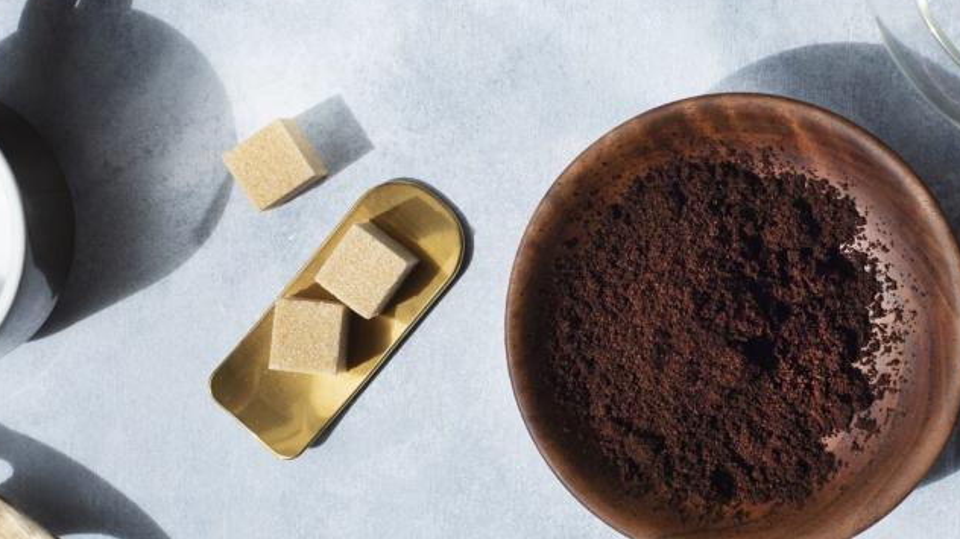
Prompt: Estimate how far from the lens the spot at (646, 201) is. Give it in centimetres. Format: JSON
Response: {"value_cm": 52.3}

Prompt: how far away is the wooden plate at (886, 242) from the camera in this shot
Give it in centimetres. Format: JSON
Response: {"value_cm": 51.9}

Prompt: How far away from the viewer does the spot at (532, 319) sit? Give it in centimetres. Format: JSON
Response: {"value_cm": 52.0}

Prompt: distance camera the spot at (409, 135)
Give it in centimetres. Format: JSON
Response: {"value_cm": 54.8}

